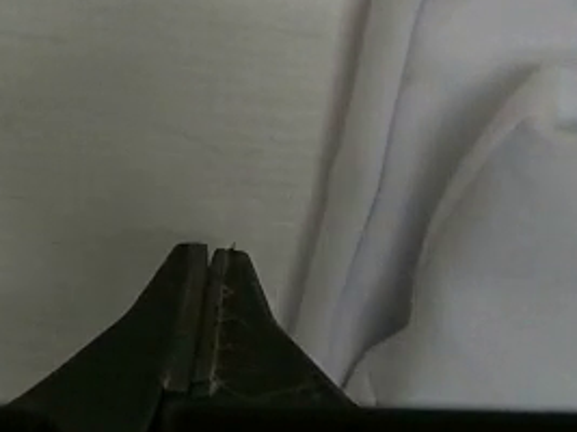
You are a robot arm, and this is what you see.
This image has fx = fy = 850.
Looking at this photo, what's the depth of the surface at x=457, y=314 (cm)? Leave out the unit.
17
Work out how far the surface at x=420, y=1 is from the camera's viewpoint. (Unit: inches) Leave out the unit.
6
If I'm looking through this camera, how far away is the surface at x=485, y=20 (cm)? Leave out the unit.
15
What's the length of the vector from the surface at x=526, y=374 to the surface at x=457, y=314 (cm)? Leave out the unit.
2
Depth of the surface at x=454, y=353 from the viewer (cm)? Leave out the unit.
17
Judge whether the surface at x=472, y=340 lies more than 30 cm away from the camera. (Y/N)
N
